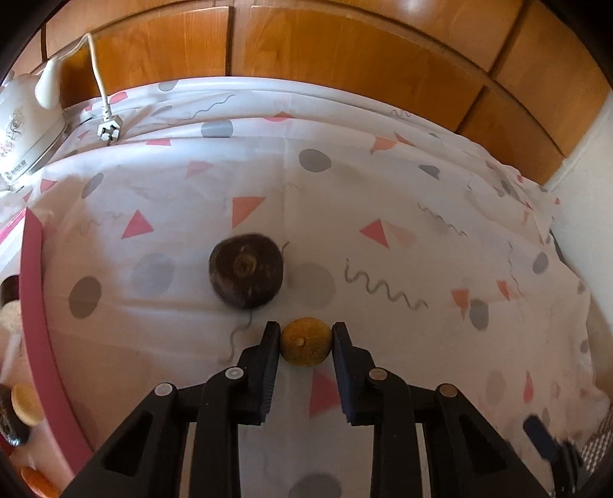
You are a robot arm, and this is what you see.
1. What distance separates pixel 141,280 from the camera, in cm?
11.9 cm
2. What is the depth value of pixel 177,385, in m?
0.099 m
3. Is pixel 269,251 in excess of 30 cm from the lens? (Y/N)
N
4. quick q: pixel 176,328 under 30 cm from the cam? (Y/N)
Y
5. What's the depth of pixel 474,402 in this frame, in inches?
4.8 in
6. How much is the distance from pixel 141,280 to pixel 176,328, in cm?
3.9 cm
